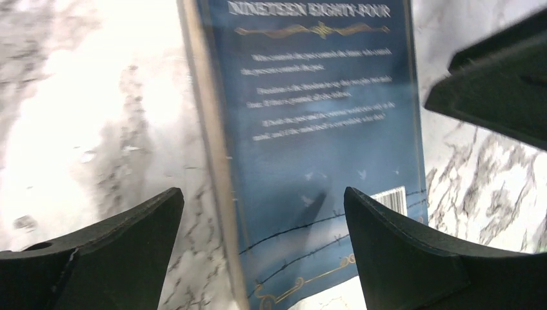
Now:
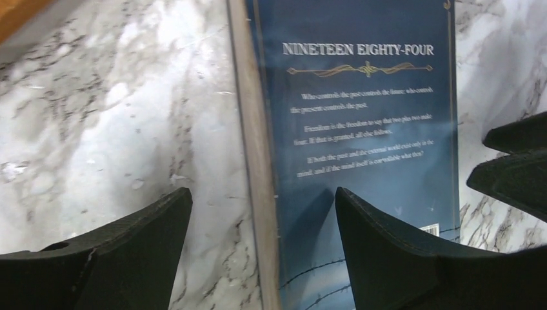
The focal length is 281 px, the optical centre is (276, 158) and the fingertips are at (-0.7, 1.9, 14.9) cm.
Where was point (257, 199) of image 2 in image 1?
[217, 169]
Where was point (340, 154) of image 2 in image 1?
[297, 117]
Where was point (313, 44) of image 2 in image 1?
[263, 4]
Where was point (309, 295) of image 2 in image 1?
[275, 261]
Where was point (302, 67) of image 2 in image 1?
[252, 27]
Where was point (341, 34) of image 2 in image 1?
out of view
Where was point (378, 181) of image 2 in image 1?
[339, 145]
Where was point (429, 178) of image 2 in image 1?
[392, 142]
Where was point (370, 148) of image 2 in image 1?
[329, 110]
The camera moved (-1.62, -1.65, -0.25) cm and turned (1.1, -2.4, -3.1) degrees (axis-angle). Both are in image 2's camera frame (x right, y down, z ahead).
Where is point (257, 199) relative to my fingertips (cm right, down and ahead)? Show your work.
Same point in image 1: (217, 169)
Lens distortion: small
With the camera's turn undone = (217, 169) rotated by (-1.1, 2.4, 3.1) degrees = (228, 171)
Disparity in x = 228 − 257 = -29 px
Pixels from centre = 228 − 276 = -48 px
Depth = (focal length × move right − pixels from centre × move ahead) ÷ disparity = (281 × (-1.62) − (-48) × (-0.25)) ÷ (-29) = (-455.22 − 12) ÷ (-29) = -467.22 ÷ (-29) = 16.1 cm
Right of the camera = (x − centre x) × depth ÷ focal length = (257 − 276) × 16.1 ÷ 281 = -1.1 cm
Down from the camera = (y − centre y) × depth ÷ focal length = (199 − 158) × 16.1 ÷ 281 = 2.3 cm
From the fingertips = (right, down, depth) − fingertips = (-1.1, 2.3, 16.1) − (-0.7, 1.9, 14.9) = (-0.4, 0.4, 1.2) cm
Between the fingers? maybe
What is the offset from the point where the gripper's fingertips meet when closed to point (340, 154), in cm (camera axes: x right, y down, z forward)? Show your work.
Same point in image 1: (297, 117)
Lens distortion: small
With the camera's turn undone = (297, 117) rotated by (-1.1, 2.4, 3.1) degrees = (311, 124)
Disparity in y = 124 − 154 = -30 px
Pixels from centre = 124 − 158 = -34 px
Depth = (focal length × move down − pixels from centre × move ahead) ÷ disparity = (281 × (-1.65) − (-34) × (-0.25)) ÷ (-30) = (-463.65 − 8.5) ÷ (-30) = -472.15 ÷ (-30) = 15.7 cm
Right of the camera = (x − centre x) × depth ÷ focal length = (340 − 276) × 15.7 ÷ 281 = 3.6 cm
Down from the camera = (y − centre y) × depth ÷ focal length = (154 − 158) × 15.7 ÷ 281 = -0.2 cm
From the fingertips = (right, down, depth) − fingertips = (3.6, -0.2, 15.7) − (-0.7, 1.9, 14.9) = (4.3, -2.1, 0.8) cm
Between the fingers? no
